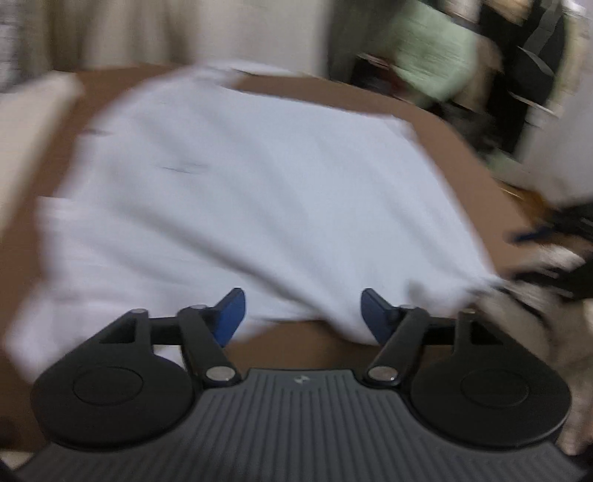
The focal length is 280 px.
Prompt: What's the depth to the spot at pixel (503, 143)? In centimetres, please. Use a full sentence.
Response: The picture puts the spot at pixel (503, 143) at a depth of 132.4 centimetres.

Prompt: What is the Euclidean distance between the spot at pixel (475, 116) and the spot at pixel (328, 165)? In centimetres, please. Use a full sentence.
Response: The estimated distance from the spot at pixel (328, 165) to the spot at pixel (475, 116) is 146.8 centimetres.

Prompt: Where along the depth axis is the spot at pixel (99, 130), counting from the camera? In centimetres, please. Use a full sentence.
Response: By my estimate, the spot at pixel (99, 130) is 34.4 centimetres from the camera.

